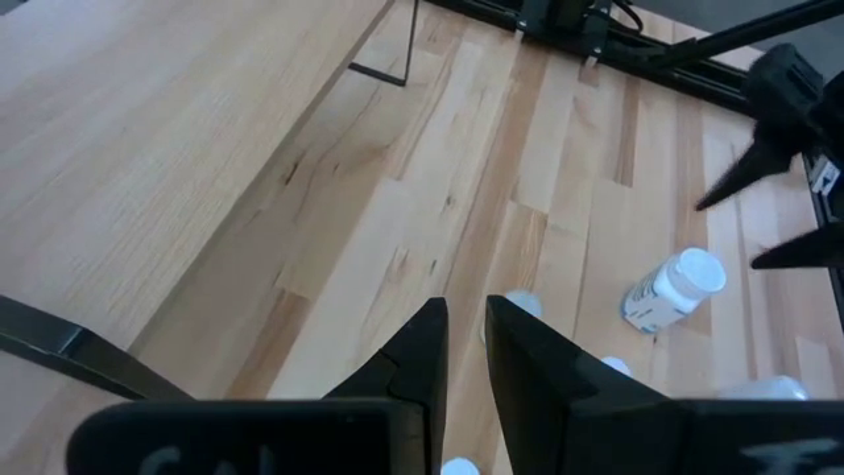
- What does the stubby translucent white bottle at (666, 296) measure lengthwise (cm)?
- 9.1 centimeters.
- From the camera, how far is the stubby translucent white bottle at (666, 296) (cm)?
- 34.7 centimeters.
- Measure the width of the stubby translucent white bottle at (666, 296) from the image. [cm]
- 4.3 centimeters.
